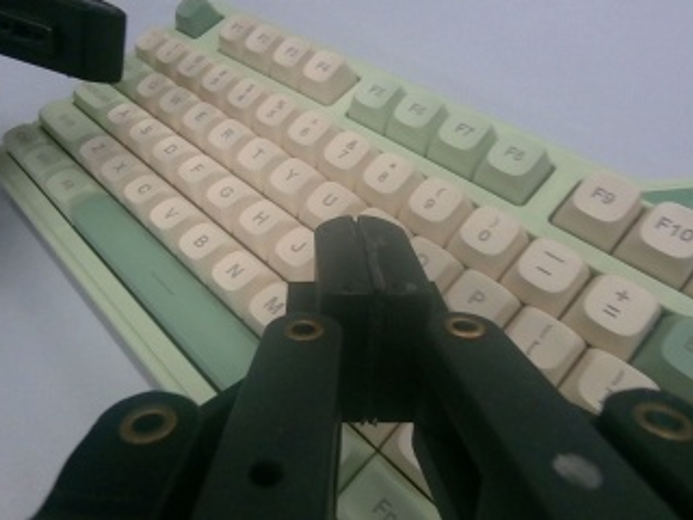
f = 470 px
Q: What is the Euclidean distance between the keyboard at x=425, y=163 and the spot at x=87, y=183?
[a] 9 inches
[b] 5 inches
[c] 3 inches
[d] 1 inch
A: b
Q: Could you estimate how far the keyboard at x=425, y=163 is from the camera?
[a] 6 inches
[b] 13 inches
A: a
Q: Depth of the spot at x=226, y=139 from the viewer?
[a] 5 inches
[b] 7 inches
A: b
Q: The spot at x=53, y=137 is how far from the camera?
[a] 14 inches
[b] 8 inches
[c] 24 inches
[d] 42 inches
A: b
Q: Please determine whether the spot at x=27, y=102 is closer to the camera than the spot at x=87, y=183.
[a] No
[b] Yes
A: a
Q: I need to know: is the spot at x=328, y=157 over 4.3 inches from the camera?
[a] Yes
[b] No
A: a
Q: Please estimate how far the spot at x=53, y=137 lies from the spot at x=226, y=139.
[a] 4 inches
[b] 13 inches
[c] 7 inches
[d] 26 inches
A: a
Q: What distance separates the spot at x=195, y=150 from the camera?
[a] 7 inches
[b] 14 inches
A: a
